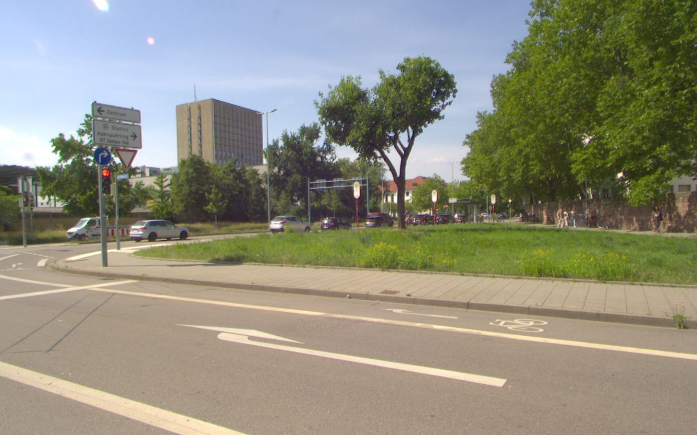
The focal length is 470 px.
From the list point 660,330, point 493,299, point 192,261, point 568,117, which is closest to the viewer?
point 660,330

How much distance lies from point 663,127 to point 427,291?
71.1 ft

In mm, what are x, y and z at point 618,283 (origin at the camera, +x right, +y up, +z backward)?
(5499, -1293, -9988)

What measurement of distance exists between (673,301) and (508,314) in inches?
113

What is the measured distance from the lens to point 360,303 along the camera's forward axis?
359 inches

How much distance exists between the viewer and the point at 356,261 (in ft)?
43.0

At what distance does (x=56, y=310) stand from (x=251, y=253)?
727cm

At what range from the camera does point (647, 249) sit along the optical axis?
17435 mm

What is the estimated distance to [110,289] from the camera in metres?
10.8

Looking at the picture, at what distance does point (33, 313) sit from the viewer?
25.8 feet

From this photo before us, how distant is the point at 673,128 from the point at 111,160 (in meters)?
26.6

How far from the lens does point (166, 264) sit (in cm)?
1534

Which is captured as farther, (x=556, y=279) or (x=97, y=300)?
(x=556, y=279)

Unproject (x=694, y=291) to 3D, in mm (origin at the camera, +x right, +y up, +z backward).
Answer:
(6428, -1335, -9206)

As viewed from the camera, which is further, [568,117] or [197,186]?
[197,186]

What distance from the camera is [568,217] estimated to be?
40867 millimetres

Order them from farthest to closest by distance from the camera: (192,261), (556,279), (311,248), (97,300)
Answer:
(311,248), (192,261), (556,279), (97,300)

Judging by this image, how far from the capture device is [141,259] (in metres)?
17.0

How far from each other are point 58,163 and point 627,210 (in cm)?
5713

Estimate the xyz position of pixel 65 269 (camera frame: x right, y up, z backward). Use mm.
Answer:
(-9415, -1671, -15092)

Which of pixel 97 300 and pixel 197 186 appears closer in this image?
pixel 97 300

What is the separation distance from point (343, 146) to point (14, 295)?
22043mm

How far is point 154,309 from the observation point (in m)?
8.43
